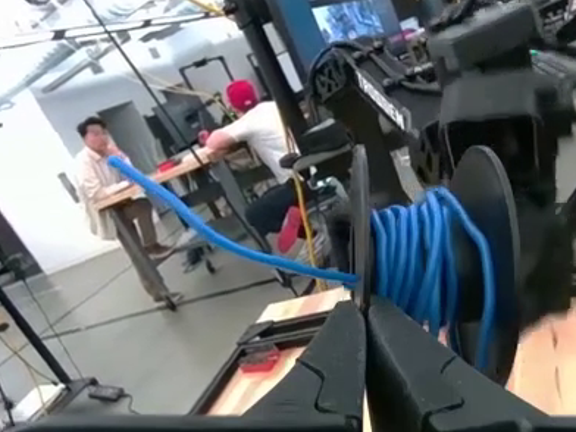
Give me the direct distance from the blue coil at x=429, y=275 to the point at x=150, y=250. about 376 cm
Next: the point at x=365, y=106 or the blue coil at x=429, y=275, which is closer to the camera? the blue coil at x=429, y=275
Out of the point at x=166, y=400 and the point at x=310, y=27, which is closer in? the point at x=310, y=27
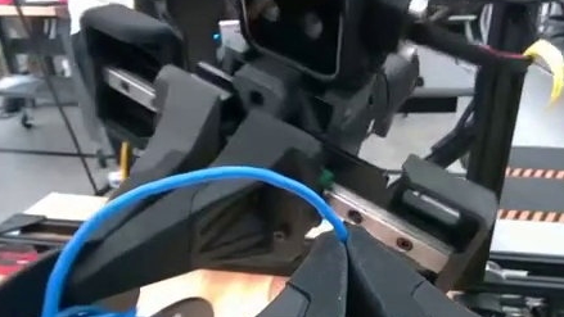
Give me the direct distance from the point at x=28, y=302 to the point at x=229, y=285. about 48 cm
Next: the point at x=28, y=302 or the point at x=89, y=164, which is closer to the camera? the point at x=28, y=302
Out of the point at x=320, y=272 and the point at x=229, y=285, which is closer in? the point at x=320, y=272
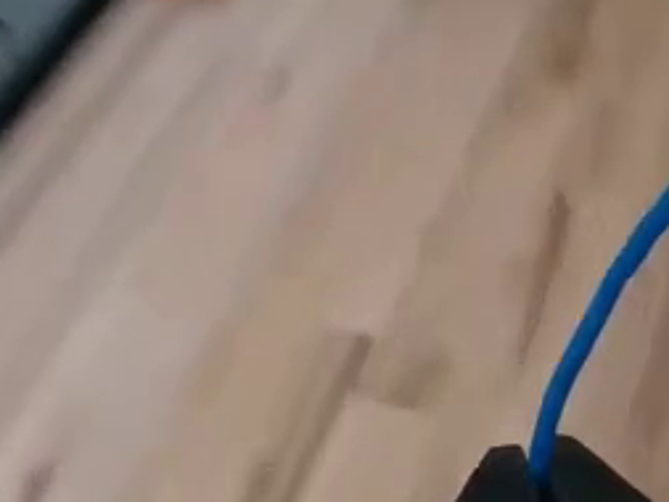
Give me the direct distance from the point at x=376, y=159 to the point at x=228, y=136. about 11 cm
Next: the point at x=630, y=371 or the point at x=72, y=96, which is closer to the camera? the point at x=630, y=371
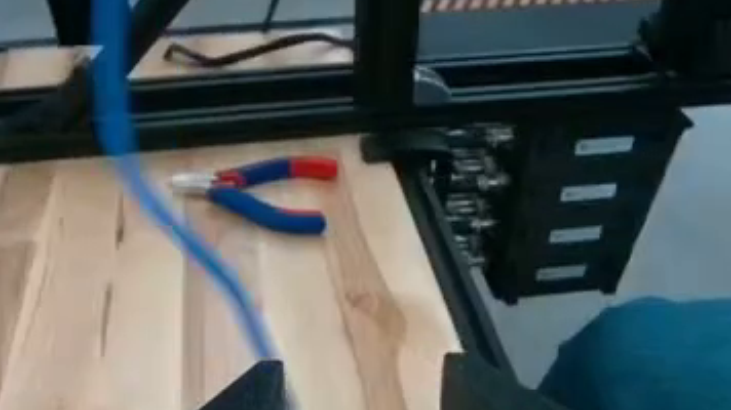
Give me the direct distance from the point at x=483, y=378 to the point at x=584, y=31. about 233 cm
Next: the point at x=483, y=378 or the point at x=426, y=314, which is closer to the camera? the point at x=483, y=378
